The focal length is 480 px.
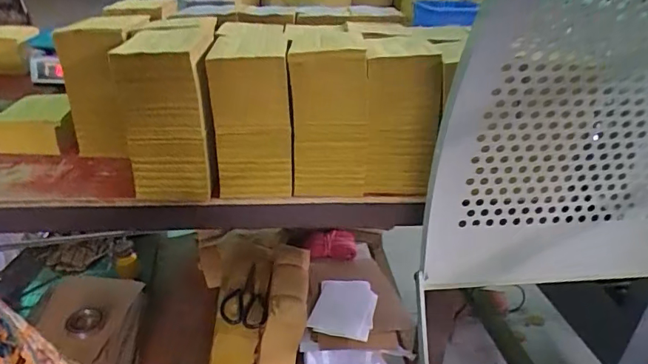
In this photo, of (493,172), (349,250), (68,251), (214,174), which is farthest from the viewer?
(68,251)

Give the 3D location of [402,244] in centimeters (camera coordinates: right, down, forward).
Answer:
(28.2, 22.3, 170.0)

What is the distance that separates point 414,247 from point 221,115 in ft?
3.83

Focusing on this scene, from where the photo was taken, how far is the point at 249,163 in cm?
72.6

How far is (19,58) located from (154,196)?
670mm

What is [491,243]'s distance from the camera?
680mm

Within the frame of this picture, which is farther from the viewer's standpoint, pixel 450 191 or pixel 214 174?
pixel 214 174

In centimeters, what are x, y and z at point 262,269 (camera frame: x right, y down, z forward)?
(-13.8, 19.8, 107.5)

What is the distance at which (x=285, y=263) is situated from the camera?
3.582 ft

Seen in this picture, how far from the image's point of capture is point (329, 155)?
0.74 metres

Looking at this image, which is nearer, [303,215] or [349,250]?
[303,215]

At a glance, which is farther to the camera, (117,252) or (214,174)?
(117,252)

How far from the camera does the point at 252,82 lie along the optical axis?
64.0 cm

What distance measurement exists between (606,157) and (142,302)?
101.5 centimetres

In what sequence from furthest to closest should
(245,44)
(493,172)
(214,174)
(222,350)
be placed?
(222,350) → (245,44) → (214,174) → (493,172)

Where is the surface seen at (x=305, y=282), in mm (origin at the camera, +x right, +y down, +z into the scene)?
(-40, 221, 1048)

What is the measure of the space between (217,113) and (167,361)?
2.212 ft

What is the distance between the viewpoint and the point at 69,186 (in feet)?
2.52

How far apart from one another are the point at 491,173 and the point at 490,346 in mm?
1133

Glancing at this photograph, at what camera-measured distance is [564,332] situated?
66.24 inches

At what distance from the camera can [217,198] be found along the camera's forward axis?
29.25 inches

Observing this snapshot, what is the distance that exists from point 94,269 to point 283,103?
0.90m

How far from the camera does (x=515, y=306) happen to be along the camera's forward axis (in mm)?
1748
